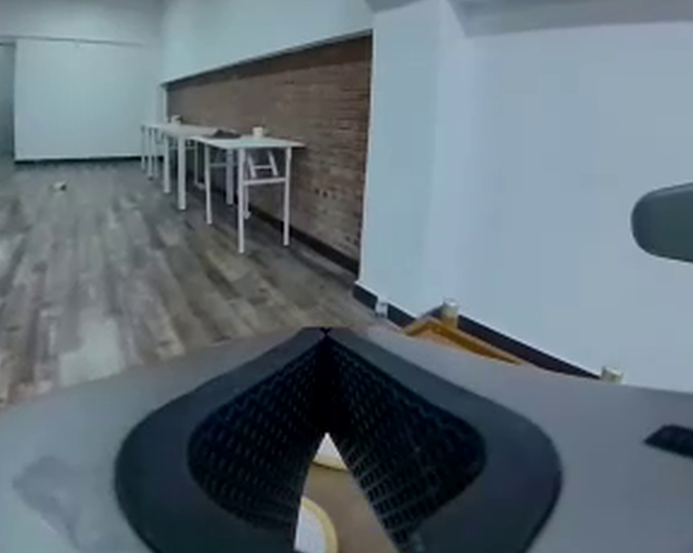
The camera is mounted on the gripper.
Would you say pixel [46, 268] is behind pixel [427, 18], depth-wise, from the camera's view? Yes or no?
yes
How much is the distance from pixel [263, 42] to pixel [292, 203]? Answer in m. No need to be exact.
1.3 meters
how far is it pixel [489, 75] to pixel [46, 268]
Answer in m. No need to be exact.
2.6 meters
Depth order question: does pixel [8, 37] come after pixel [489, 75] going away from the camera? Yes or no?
yes
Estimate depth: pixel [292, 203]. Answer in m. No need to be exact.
2.7 meters
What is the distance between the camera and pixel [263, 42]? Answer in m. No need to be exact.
2.3 meters
